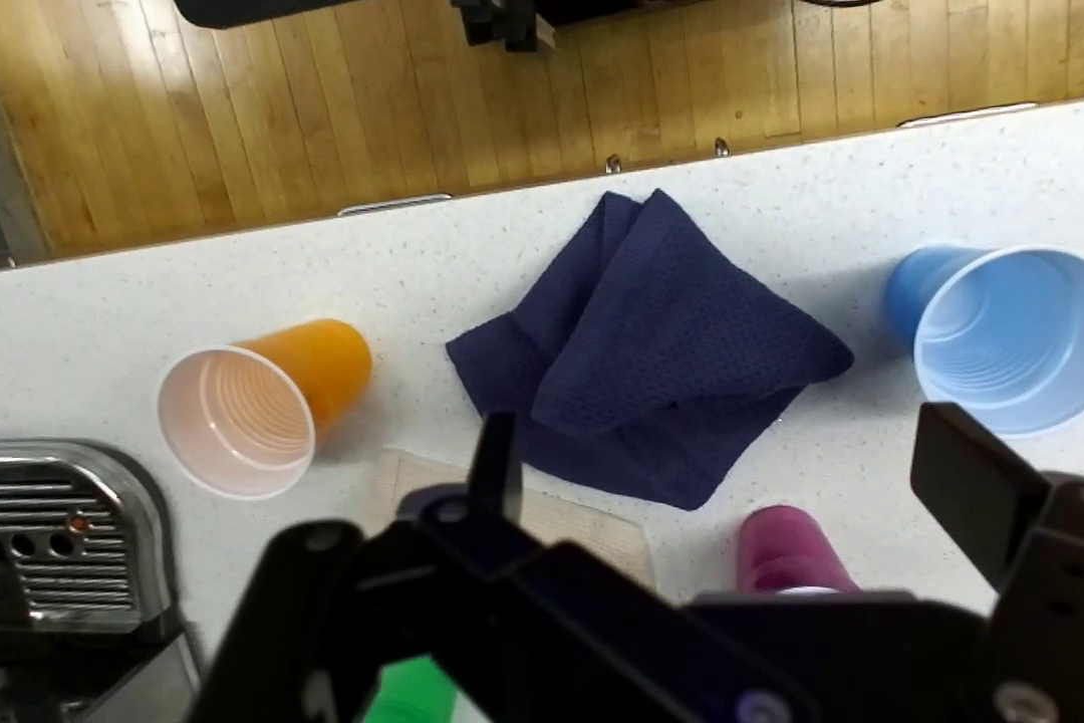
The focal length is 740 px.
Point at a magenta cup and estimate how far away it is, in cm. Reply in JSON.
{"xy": [791, 552], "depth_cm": 44.2}
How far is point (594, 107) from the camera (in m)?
1.226
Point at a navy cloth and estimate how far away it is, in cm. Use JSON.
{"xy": [665, 352], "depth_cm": 41.8}
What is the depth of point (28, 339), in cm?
53.5
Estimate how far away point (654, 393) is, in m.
0.415
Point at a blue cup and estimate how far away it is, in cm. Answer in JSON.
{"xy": [1020, 340], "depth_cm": 39.8}
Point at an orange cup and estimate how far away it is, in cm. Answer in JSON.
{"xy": [264, 406], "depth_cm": 46.6}
